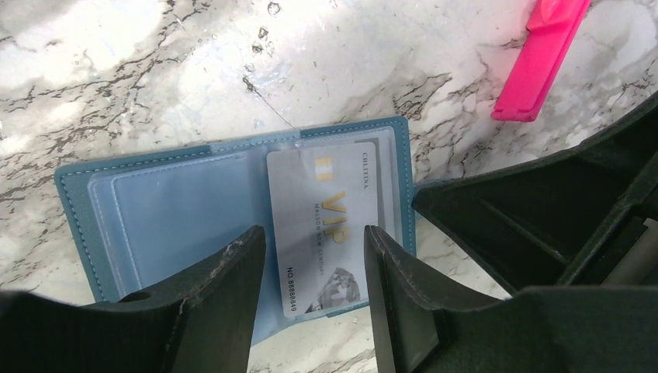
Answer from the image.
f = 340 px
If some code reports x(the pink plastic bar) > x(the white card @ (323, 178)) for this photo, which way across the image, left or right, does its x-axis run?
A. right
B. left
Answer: A
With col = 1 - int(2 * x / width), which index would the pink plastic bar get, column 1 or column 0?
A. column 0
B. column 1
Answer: A
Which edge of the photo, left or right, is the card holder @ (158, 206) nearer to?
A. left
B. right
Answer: A
